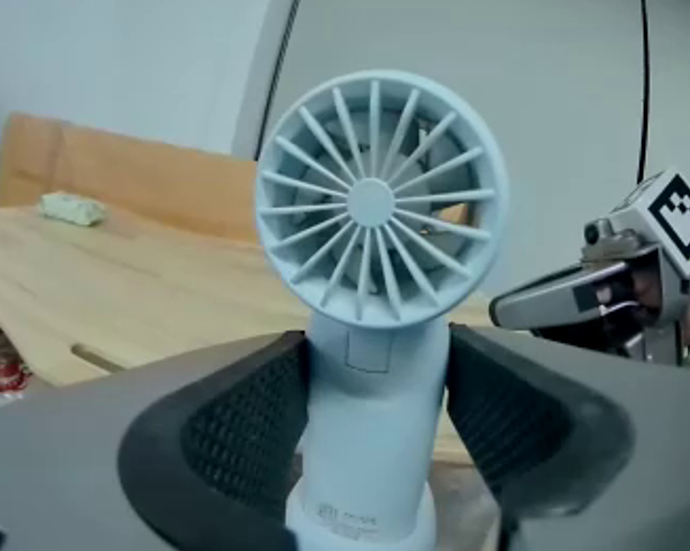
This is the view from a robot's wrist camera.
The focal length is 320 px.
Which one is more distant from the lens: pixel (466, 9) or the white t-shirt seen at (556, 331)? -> Not in view.
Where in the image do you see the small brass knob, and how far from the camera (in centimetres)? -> Not in frame.
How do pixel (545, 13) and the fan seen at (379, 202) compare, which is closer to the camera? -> The fan seen at (379, 202).
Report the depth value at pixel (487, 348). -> 10.2 centimeters.
